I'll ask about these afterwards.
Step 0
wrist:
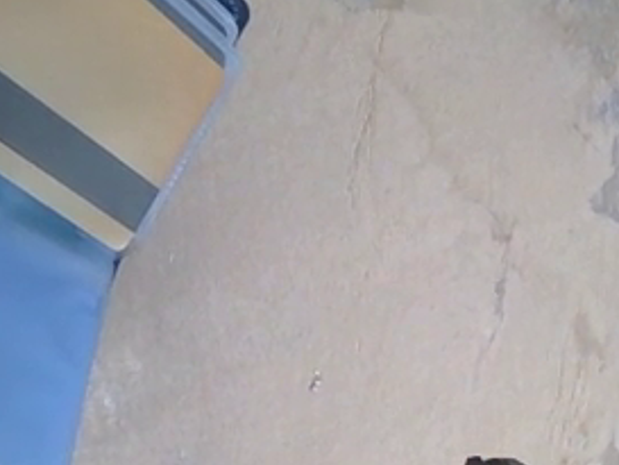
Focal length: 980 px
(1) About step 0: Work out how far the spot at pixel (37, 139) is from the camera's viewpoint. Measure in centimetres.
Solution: 22.2cm
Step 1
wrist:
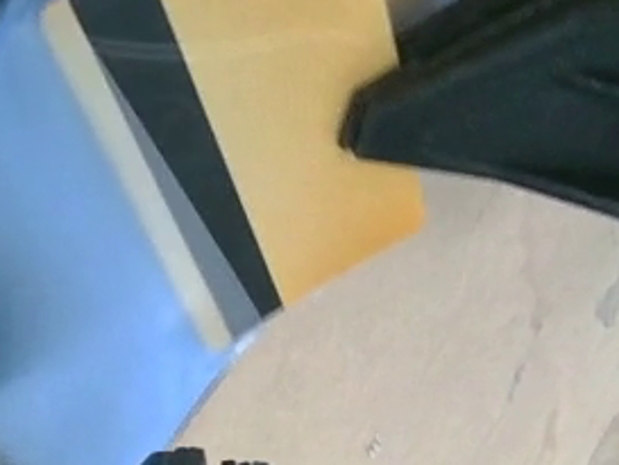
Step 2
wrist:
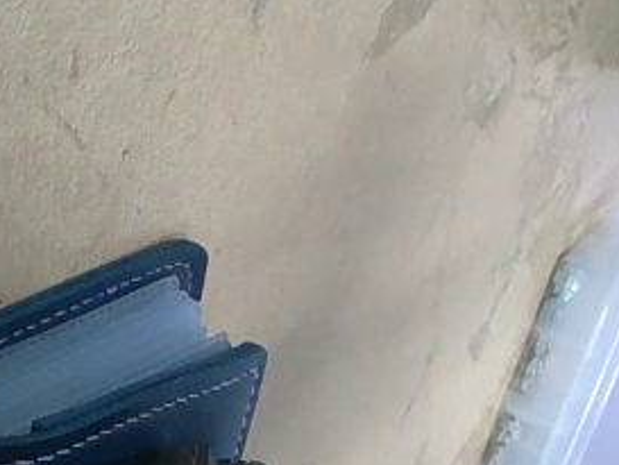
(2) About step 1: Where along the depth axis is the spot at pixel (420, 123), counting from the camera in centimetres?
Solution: 17.6cm
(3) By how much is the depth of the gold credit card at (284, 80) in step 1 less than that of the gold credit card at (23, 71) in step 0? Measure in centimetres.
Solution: 4.9cm
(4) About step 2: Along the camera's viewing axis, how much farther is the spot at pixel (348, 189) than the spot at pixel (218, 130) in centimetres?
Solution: 6.4cm
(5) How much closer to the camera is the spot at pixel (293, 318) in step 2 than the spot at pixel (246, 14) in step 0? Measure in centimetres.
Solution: 4.5cm
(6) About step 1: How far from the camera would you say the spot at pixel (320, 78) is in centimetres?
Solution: 17.2cm
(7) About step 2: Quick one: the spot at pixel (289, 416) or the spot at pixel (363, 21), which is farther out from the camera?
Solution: the spot at pixel (289, 416)
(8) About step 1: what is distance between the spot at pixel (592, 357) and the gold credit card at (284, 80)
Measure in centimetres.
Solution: 29.9cm
